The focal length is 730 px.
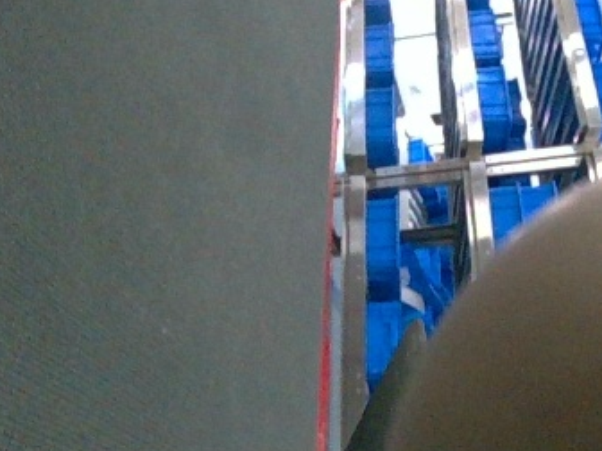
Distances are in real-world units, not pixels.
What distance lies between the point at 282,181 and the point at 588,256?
1.744ft

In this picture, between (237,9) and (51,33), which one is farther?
(237,9)

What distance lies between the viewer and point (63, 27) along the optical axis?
12.01 inches

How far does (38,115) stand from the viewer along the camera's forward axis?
0.285m

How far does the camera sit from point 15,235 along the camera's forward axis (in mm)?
269

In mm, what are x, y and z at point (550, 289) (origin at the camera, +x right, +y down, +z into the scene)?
(25, 7, 72)

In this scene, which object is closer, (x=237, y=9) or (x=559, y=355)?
(x=559, y=355)

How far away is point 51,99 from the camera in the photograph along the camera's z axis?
0.962 ft

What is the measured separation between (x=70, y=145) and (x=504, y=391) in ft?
0.864

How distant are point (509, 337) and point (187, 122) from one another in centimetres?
36.3

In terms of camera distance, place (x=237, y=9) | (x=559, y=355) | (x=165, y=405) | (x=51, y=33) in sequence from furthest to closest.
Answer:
1. (x=237, y=9)
2. (x=165, y=405)
3. (x=51, y=33)
4. (x=559, y=355)

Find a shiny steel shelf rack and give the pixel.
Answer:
(452, 86)

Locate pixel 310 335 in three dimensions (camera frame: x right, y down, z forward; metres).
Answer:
(0.010, 0.095, 0.641)

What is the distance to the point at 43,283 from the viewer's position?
0.927ft

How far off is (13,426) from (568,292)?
9.31 inches

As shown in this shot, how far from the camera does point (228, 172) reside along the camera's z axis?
0.479 meters

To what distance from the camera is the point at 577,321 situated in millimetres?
68

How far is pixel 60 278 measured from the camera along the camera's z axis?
291 mm
